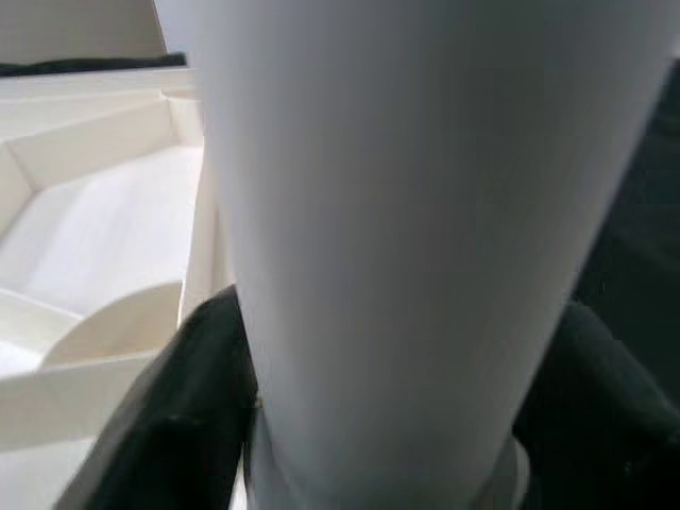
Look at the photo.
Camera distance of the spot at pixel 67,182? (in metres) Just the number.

0.276

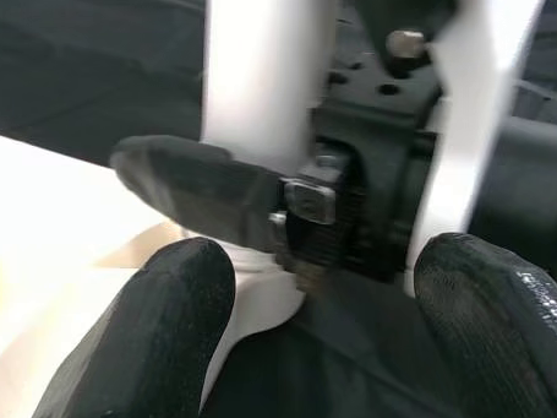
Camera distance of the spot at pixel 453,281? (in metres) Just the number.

0.086

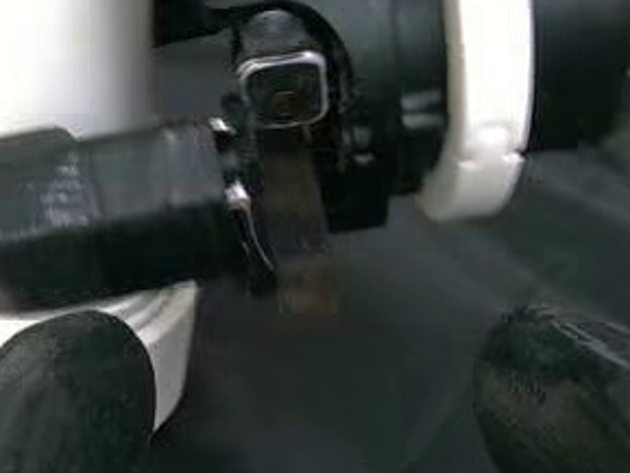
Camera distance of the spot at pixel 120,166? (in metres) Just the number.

0.115

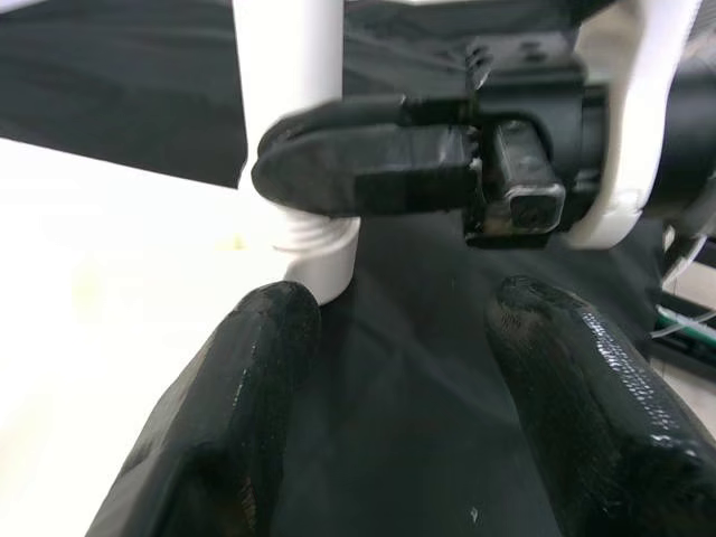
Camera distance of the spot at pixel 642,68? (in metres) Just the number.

0.104

